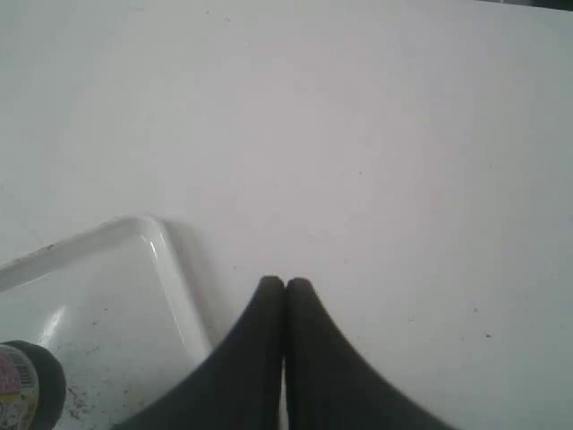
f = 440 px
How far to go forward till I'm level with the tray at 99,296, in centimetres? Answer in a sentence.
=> Only counting the approach direction, the tray at 99,296 is forward of the fingertip plane by 19.0 centimetres.
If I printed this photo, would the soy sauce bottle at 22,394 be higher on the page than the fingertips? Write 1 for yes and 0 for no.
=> 0.
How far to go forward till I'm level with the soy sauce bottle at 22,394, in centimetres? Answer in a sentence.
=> Only counting the approach direction, the soy sauce bottle at 22,394 is forward of the fingertip plane by 7.9 centimetres.
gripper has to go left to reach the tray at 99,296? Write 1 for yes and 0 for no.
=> 1
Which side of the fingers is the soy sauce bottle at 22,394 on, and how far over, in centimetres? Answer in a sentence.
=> The left/right displacement of the soy sauce bottle at 22,394 relative to the tool tip is 13.3 centimetres left.
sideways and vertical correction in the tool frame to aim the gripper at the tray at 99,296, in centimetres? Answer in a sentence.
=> To center the tray at 99,296 on the tool axis, the gripper moves 13.8 centimetres left and 11.6 centimetres down.
